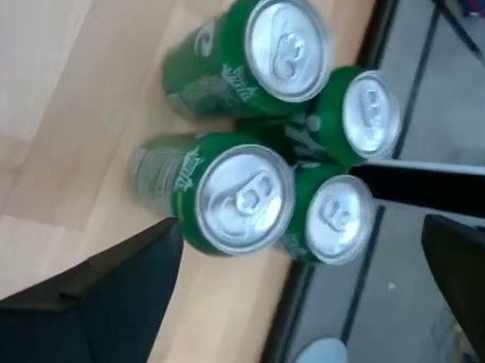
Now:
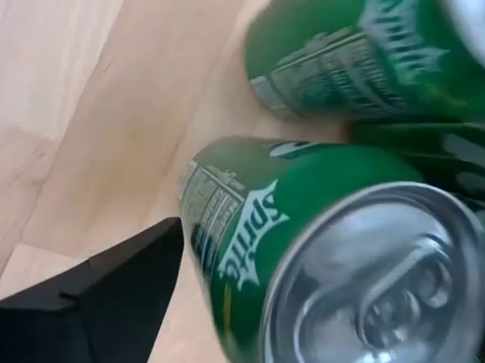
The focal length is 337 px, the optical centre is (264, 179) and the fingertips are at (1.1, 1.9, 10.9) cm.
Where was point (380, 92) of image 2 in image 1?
[236, 105]
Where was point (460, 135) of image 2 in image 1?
[290, 126]
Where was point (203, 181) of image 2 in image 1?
[154, 156]
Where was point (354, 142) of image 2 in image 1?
[237, 130]
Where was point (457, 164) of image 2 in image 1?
[292, 141]
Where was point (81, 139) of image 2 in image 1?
[47, 139]
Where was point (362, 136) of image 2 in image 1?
[243, 126]
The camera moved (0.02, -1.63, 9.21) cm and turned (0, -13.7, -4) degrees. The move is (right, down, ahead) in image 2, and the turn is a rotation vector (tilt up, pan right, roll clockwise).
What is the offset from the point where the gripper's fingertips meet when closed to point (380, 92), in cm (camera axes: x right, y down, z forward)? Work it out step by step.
In image 1: (236, 105)
Lens distortion: small
Corrected for the turn = (236, 105) rotated by (0, 13.7, 4) degrees = (322, 105)
Disparity in x = 322 - 380 = -58 px
Pixels from centre = 322 - 264 = 58 px
Depth = (focal length · move right - pixels from centre · move ahead) / disparity = (337 · 0.02 - 58 · 9.21) / (-58) = (6.74 - 534.18) / (-58) = -527.44 / (-58) = 9.1 cm
Right of the camera = (x - centre x) · depth / focal length = (380 - 264) · 9.1 / 337 = 3.1 cm
Down from the camera = (y - centre y) · depth / focal length = (92 - 179) · 9.1 / 337 = -2.3 cm
From the fingertips = (right, down, depth) - fingertips = (3.1, -2.3, 9.1) - (1.1, 1.9, 10.9) = (2.0, -4.2, -1.8) cm
Between the fingers? no
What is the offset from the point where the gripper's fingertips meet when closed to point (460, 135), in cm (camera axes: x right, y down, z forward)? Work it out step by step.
In image 1: (290, 126)
Lens distortion: small
Corrected for the turn = (290, 126) rotated by (0, 13.7, 4) degrees = (378, 128)
Disparity in x = 378 - 460 = -82 px
Pixels from centre = 378 - 264 = 114 px
Depth = (focal length · move right - pixels from centre · move ahead) / disparity = (337 · 0.02 - 114 · 9.21) / (-82) = (6.74 - 1049.94) / (-82) = -1043.2 / (-82) = 12.7 cm
Right of the camera = (x - centre x) · depth / focal length = (460 - 264) · 12.7 / 337 = 7.4 cm
Down from the camera = (y - centre y) · depth / focal length = (135 - 179) · 12.7 / 337 = -1.7 cm
From the fingertips = (right, down, depth) - fingertips = (7.4, -1.7, 12.7) - (1.1, 1.9, 10.9) = (6.3, -3.6, 1.8) cm
Between the fingers? no
